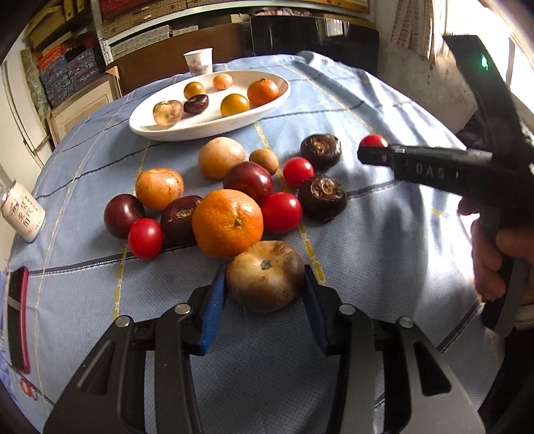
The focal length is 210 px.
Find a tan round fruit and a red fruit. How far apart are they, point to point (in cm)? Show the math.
Tan round fruit: at (219, 154), depth ~ 17.7 cm
Red fruit: at (280, 208), depth ~ 14.3 cm
Gap across the image ~ 7.3 cm
Depth gap = 17.7 - 14.3 = 3.4 cm
Straight-line distance = sqrt(gap across the image**2 + depth gap**2) = sqrt(7.3**2 + 3.4**2) = 8.1 cm
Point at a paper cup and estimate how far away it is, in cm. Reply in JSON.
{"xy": [199, 60], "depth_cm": 37.2}
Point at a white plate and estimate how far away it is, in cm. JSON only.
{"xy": [206, 124], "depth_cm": 19.5}
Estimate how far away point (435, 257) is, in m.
0.131
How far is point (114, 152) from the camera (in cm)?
25.3
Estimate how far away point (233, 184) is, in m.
0.151
